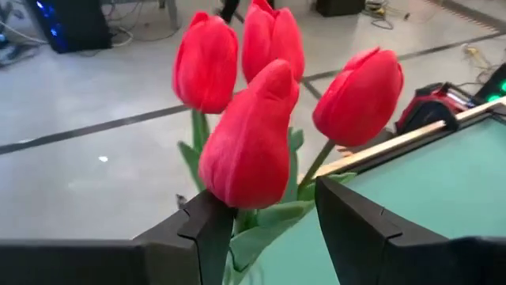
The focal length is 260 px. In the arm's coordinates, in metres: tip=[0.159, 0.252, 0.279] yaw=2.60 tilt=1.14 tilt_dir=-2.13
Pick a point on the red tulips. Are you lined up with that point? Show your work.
Red tulips: pixel (249, 142)
Spot straight below the gripper: (278, 189)
Offset right in the image ≈ -0.013 m
Offset up in the image ≈ -0.009 m (as if seen from straight overhead; perspective puts the point's pixel above the landing spot)
Image right, in the arm's axes = (cos(yaw), sin(yaw)) = (cos(2.60), sin(2.60)) = (-0.857, 0.516)
Image up, in the arm's axes = (-sin(yaw), cos(yaw)) = (-0.516, -0.857)
Move = offset right × image right + offset up × image up = -0.013 × (-0.857, 0.516) + (-0.009) × (-0.516, -0.857) = (0.016, 0.001) m
Target = tip + move = (0.159, 0.252) + (0.016, 0.001) = (0.175, 0.253) m
Distance to move = √(0.016² + 0.001²) = 0.016 m
Lined up (within 0.02 m)? 0.016 < 0.02, so yes
